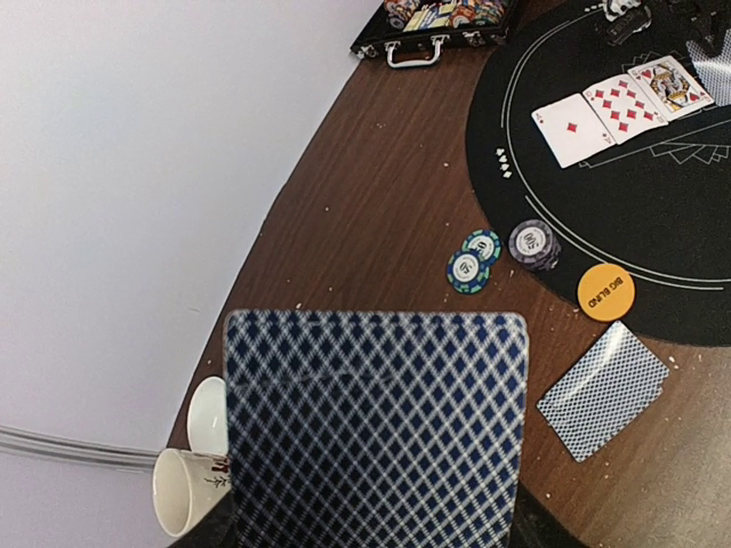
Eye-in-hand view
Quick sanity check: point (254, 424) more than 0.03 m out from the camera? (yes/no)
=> Yes.
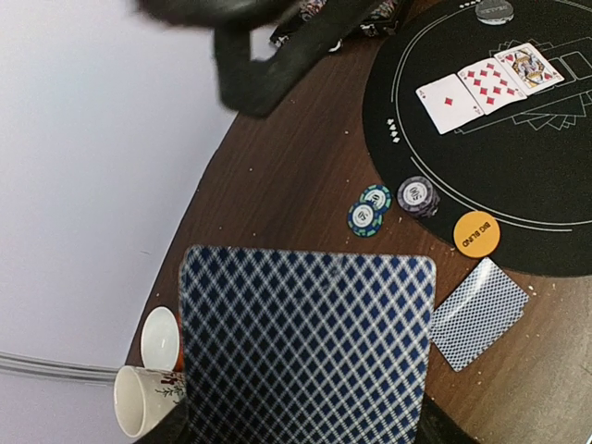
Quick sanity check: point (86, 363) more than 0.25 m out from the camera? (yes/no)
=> Yes.
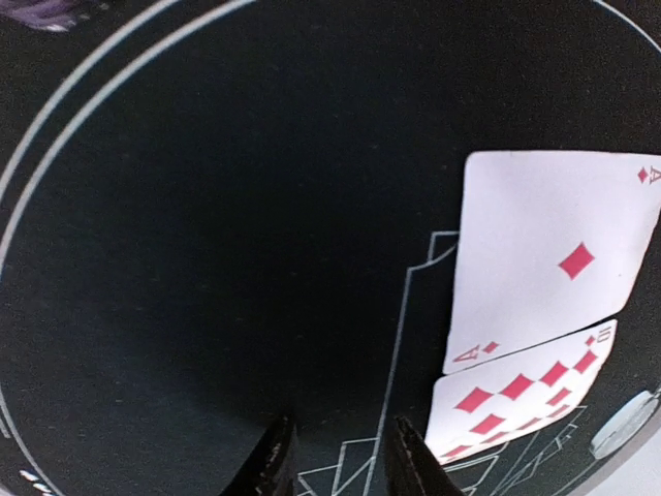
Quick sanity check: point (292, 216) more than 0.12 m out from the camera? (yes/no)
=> No.
